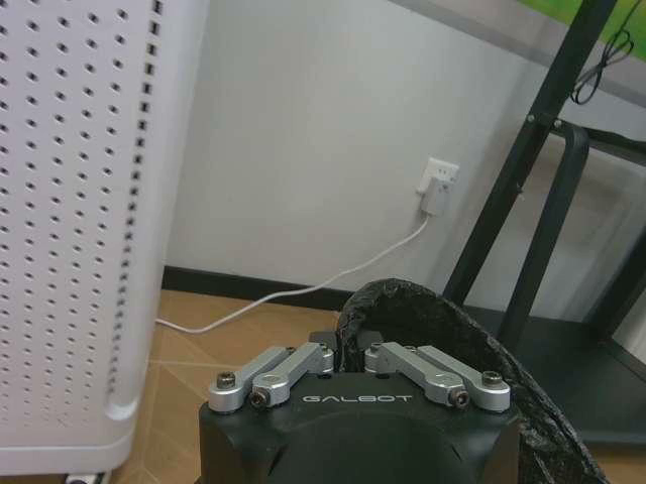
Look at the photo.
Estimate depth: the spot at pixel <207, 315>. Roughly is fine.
85 centimeters
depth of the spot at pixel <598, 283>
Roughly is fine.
123 centimeters
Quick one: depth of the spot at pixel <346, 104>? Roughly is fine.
81 centimeters
